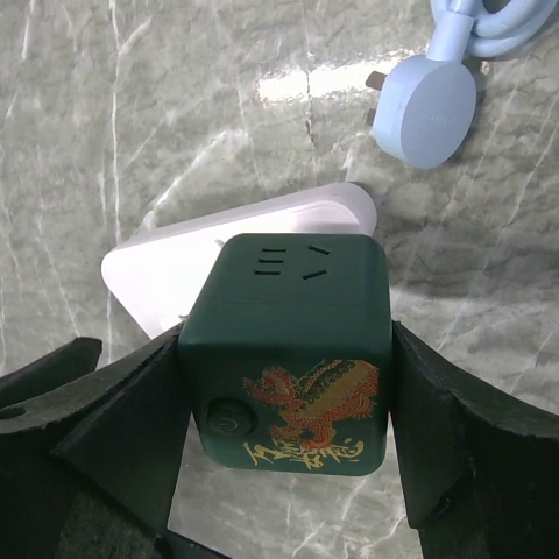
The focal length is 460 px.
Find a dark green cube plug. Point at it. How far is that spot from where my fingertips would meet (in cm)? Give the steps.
Where the fingertips would meet: at (290, 333), depth: about 14.9 cm
Dark green cube plug: at (287, 334), depth: about 11.5 cm
Ahead = object depth - fingertip depth = 11.5 - 14.9 = -3.4 cm
Right of the fingertips: about 0.0 cm
Down from the fingertips: about -0.4 cm
Straight-line distance = sqrt(ahead^2 + right^2 + down^2) = sqrt((-3.4)^2 + 0.0^2 + (-0.4)^2) = 3.4 cm
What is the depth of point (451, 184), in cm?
18.5
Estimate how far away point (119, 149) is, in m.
0.266
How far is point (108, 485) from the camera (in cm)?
8.5
